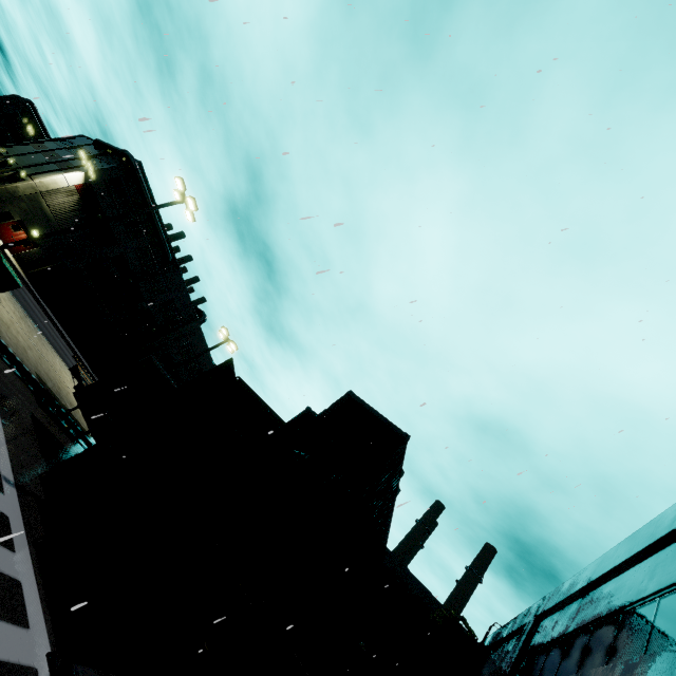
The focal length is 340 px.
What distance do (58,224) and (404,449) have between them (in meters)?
42.5

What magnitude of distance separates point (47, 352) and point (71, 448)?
919cm

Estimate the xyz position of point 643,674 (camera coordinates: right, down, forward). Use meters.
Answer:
(5.45, 5.99, 6.02)

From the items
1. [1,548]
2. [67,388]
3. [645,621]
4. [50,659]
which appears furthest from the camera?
[67,388]

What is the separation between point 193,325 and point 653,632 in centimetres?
5175

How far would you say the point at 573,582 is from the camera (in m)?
11.7

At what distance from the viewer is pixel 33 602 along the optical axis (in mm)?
5516

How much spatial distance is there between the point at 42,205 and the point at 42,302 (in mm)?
9768

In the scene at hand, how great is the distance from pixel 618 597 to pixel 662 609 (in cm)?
207

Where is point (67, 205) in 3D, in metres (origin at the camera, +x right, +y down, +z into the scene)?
(-28.10, -13.75, 35.06)

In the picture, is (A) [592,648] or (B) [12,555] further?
(A) [592,648]

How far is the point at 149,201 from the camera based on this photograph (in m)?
38.8

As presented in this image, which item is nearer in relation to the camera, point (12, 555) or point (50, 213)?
point (12, 555)

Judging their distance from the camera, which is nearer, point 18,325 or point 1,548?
point 1,548

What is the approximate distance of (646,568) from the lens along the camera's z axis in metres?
8.19

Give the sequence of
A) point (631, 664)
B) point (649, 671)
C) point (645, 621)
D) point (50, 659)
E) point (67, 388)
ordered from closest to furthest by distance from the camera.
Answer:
point (50, 659)
point (649, 671)
point (631, 664)
point (645, 621)
point (67, 388)

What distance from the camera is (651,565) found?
319 inches

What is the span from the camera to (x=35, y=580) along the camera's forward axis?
19.5 feet

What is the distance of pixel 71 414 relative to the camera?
1553 cm

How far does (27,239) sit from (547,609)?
26.6 metres

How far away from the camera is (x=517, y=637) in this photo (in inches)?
585

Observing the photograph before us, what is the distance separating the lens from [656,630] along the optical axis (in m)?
6.71

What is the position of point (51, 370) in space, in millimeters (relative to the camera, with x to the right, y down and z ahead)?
(-14728, 1655, 17359)
